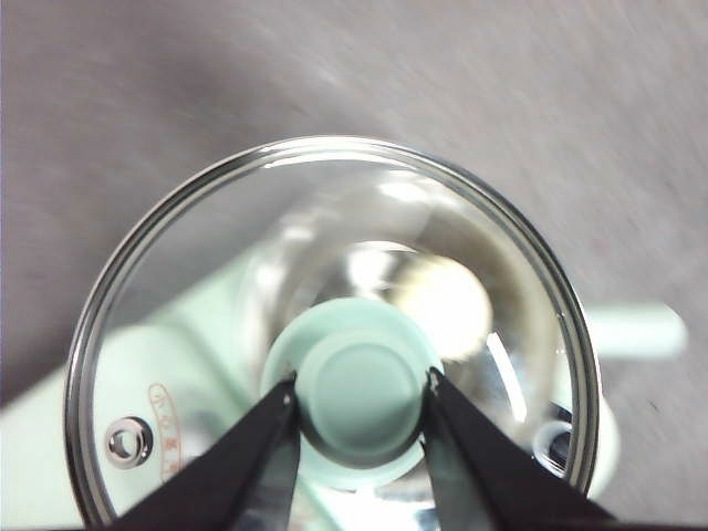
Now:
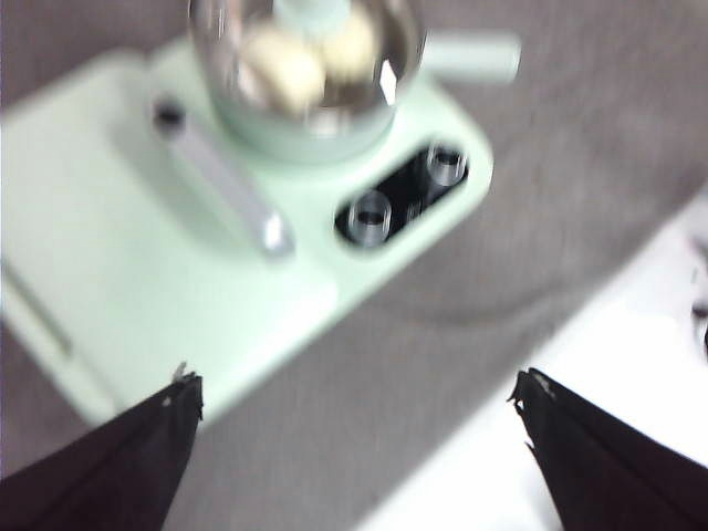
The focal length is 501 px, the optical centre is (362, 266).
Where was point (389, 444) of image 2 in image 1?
out of view
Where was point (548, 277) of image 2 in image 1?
out of view
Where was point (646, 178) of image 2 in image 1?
out of view
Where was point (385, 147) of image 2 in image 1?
hidden
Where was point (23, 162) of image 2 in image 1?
[9, 506]
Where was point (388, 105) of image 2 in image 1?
hidden
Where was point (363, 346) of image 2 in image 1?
out of view
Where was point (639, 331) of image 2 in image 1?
out of view
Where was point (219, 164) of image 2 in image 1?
out of view
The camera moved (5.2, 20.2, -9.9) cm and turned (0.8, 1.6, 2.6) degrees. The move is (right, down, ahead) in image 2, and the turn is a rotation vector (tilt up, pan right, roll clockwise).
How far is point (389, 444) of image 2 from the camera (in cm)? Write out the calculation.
Match in image 1: out of view, so can't triangulate
Estimated depth ≈ 42.5 cm
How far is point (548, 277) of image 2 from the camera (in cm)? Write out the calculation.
Match in image 1: out of view, so can't triangulate
Estimated depth ≈ 47.9 cm
